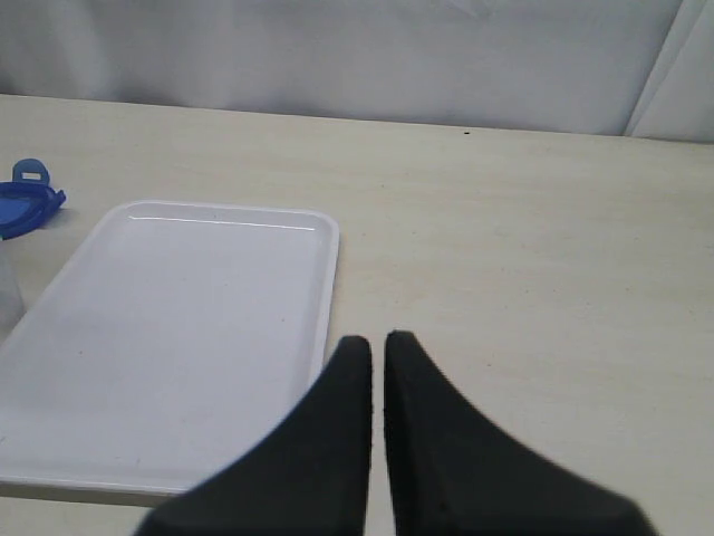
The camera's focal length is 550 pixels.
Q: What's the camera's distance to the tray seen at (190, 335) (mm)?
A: 388mm
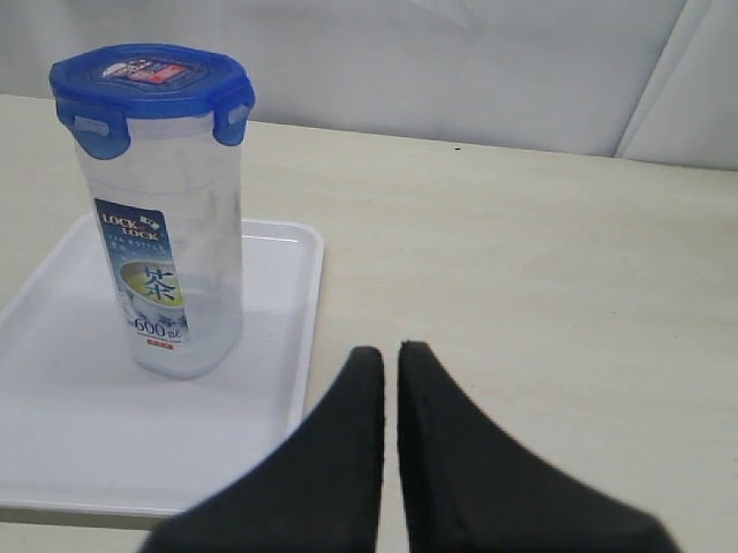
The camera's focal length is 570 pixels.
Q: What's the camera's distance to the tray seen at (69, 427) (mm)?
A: 310mm
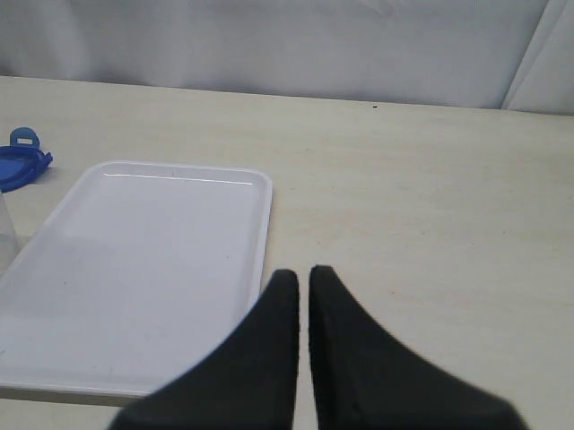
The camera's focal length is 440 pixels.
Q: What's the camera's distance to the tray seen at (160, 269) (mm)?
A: 388mm
